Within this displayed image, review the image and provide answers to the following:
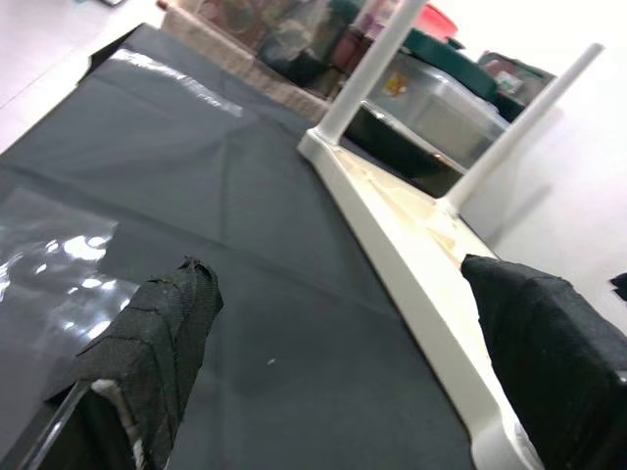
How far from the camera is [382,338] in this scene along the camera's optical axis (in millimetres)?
349

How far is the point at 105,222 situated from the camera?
250 mm

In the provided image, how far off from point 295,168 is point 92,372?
512 mm

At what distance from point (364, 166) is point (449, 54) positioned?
410 millimetres

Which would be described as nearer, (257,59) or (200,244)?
(200,244)

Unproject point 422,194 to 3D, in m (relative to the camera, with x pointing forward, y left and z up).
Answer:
(0.786, -0.207, 0.084)

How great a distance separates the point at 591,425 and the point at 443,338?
0.304 m

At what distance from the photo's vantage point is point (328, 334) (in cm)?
30.2

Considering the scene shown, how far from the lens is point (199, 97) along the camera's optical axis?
21.27 inches

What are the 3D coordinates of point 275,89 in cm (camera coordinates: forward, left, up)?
(112.5, 11.7, 41.7)

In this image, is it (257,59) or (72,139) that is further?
(257,59)

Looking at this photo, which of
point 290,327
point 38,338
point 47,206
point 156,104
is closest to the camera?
point 38,338

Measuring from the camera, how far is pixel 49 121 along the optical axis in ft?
0.973

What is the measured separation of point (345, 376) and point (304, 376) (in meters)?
0.038

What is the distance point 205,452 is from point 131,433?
13.1cm

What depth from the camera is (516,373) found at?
0.082m

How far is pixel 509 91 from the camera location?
3.343 feet

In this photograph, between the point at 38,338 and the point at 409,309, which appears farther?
the point at 409,309

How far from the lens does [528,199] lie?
0.906 meters

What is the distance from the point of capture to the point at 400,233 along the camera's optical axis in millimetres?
502

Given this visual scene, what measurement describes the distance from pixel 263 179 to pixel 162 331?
39.8cm

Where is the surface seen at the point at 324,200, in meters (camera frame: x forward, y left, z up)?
(0.535, -0.010, 0.049)

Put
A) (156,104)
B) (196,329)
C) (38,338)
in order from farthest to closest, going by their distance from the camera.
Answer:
1. (156,104)
2. (38,338)
3. (196,329)
